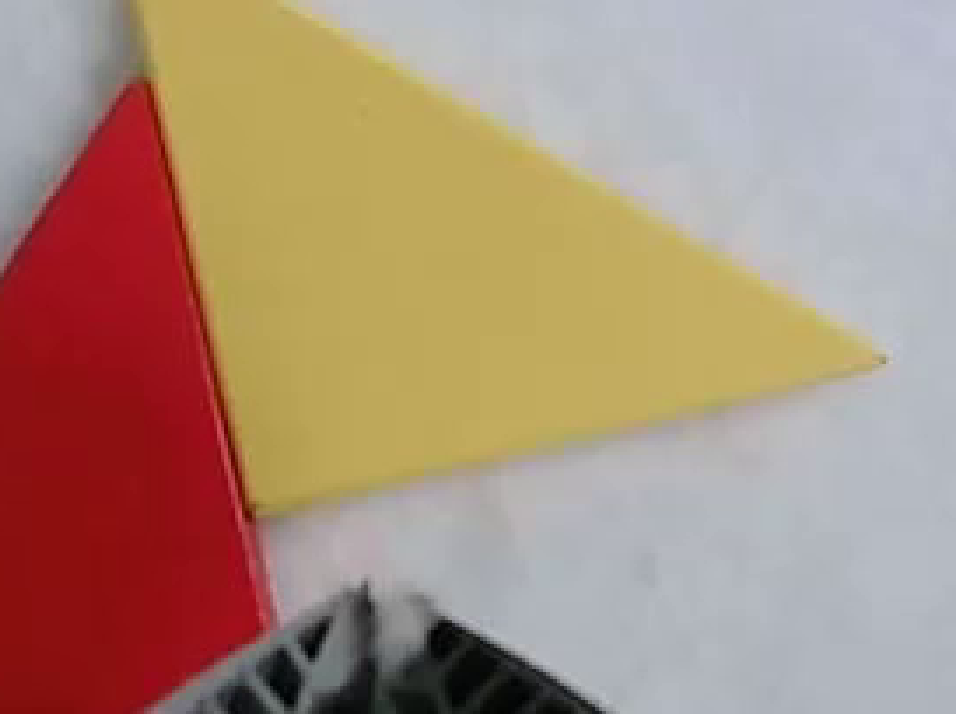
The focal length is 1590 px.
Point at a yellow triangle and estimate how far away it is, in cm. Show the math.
Pixel: (428, 295)
Endpoints: (278, 509), (503, 126)
Apparent size = √((503 - 278)² + (509 - 126)²) = 444 px
True size ≈ 4.3 cm
Distance from the camera = focal length × true size / apparent size = 1590 × 4.3 / 444 = 15.4 cm
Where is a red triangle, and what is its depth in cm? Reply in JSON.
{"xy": [40, 558], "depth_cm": 15.3}
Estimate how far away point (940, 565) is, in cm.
16.1
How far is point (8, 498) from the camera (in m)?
0.15
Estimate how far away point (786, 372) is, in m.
0.16
